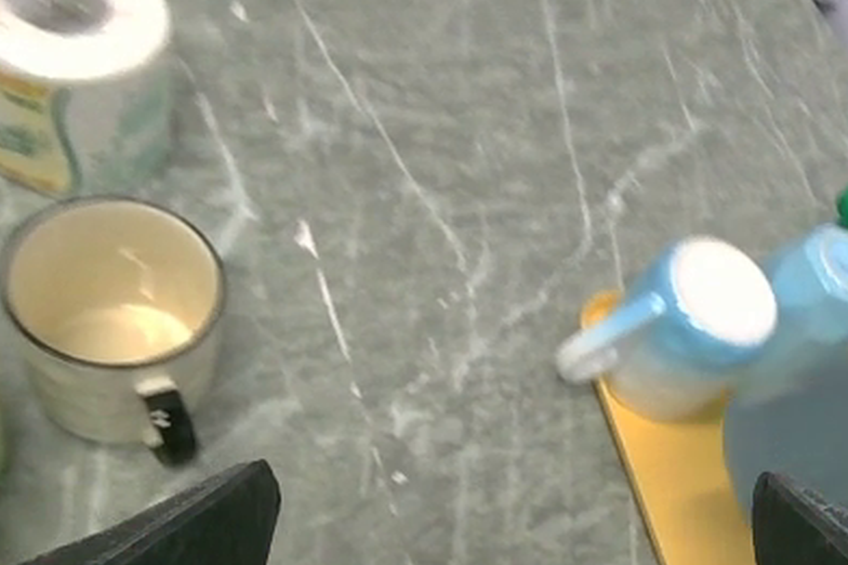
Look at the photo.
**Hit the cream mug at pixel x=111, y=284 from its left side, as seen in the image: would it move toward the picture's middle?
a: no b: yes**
b

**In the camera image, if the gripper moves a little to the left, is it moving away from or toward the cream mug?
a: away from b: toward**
b

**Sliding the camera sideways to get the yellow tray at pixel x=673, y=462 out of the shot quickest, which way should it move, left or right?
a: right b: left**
b

